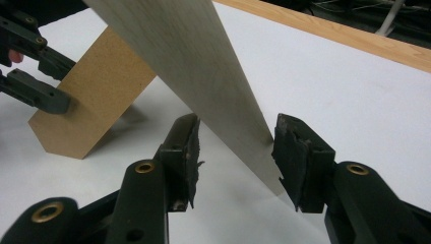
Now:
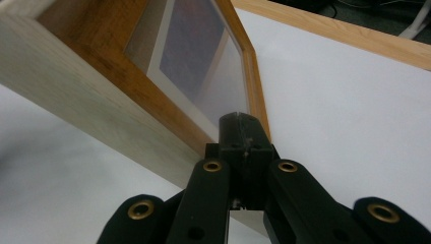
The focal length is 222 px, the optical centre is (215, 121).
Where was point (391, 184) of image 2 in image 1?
[358, 159]
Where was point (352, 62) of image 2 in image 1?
[324, 52]
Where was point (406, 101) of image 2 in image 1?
[371, 86]
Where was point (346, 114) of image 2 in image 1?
[318, 98]
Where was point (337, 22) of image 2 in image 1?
[312, 18]
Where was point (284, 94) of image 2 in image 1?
[260, 80]
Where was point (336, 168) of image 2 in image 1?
hidden
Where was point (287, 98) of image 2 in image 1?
[263, 84]
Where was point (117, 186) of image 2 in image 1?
[93, 170]
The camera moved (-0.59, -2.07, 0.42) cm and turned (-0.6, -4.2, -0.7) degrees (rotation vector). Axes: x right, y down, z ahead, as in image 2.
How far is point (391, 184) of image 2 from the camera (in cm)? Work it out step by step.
Match in image 1: (358, 159)
Lens distortion: small
With the camera's turn undone = (358, 159) rotated by (0.6, 4.2, 0.7) degrees = (381, 160)
Disparity in y = 160 - 184 = -24 px
Pixels from centre = 160 - 121 = 39 px
Depth = (focal length * move down - pixels from centre * move ahead) / disparity = (222 * (-2.07) - 39 * 0.42) / (-24) = (-459.54 - 16.38) / (-24) = -475.92 / (-24) = 19.8 cm
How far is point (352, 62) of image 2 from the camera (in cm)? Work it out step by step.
Match in image 1: (324, 52)
Lens distortion: small
With the camera's turn undone = (324, 52) rotated by (0.6, 4.2, 0.7) degrees = (346, 48)
Disparity in y = 48 - 62 = -14 px
Pixels from centre = 48 - 121 = -73 px
Depth = (focal length * move down - pixels from centre * move ahead) / disparity = (222 * (-2.07) - (-73) * 0.42) / (-14) = (-459.54 - (-30.66)) / (-14) = -428.88 / (-14) = 30.6 cm
